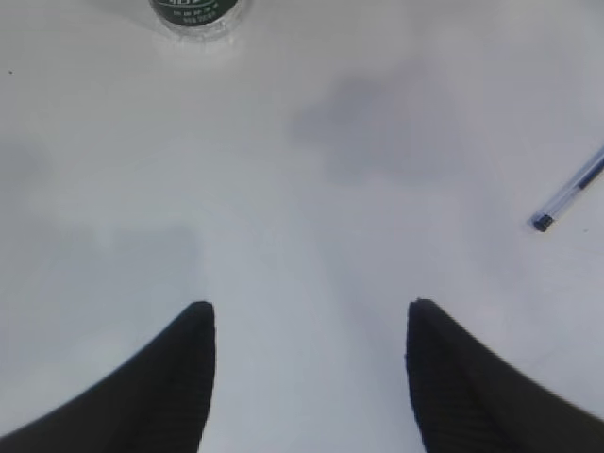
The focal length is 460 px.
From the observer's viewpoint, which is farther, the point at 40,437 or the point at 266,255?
the point at 266,255

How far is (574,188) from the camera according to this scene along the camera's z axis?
0.296m

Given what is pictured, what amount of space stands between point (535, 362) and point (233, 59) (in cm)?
26.9

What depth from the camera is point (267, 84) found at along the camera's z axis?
30.5cm

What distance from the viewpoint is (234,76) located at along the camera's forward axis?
306mm

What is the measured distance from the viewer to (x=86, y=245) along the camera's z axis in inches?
11.59

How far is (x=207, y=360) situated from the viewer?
0.110 metres

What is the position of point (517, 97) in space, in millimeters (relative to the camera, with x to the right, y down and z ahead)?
(139, -74, 303)

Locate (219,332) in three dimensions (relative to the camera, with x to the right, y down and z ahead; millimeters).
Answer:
(-51, 75, 287)

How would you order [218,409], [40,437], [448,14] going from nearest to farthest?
[40,437] → [218,409] → [448,14]

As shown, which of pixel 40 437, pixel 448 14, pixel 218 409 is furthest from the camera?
pixel 448 14

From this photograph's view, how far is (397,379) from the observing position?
0.283 metres

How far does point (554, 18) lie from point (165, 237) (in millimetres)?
291

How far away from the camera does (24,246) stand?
295 mm

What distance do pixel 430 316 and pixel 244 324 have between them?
0.652 feet

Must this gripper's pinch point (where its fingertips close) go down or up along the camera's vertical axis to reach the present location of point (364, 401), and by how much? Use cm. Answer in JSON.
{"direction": "down", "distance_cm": 8.4}

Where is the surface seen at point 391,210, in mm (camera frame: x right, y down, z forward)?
(56, 0, 295)

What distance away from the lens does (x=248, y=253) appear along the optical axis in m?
0.293

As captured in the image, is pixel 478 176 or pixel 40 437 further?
pixel 478 176

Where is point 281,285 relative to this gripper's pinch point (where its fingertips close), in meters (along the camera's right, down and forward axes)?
(-0.015, 0.015, 0.170)

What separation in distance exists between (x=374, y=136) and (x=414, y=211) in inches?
2.17

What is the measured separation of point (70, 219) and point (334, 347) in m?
0.185

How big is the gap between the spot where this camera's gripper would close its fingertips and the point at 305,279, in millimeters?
170

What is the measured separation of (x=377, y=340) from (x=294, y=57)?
0.190 meters

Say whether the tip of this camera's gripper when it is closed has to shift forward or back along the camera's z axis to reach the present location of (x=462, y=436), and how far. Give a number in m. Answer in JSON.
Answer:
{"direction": "back", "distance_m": 0.038}

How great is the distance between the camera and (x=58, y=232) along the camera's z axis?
11.64 inches
